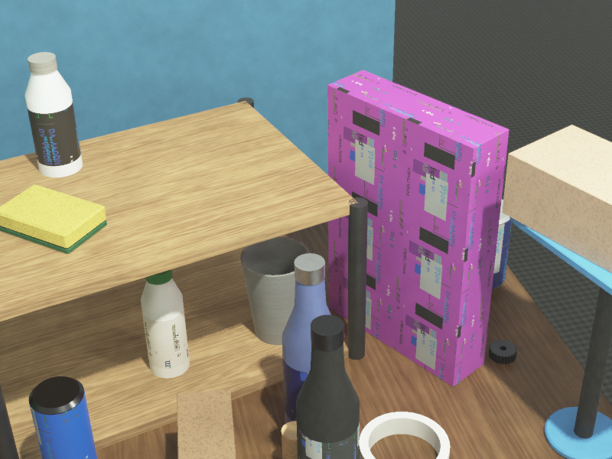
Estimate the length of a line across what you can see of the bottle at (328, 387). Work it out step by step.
Real size: about 4.8 cm
Edge pixels: (301, 387), (353, 387)
Apparent size = 353 - 301 = 52 px
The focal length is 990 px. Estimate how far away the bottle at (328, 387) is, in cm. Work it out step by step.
Depth = focal length * real size / apparent size = 990 * 4.8 / 52 = 91.4 cm
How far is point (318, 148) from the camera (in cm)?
179.4
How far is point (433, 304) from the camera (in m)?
1.114
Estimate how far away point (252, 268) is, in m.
1.191
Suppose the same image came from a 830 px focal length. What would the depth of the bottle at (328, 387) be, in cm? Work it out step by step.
Depth = focal length * real size / apparent size = 830 * 4.8 / 52 = 76.6 cm
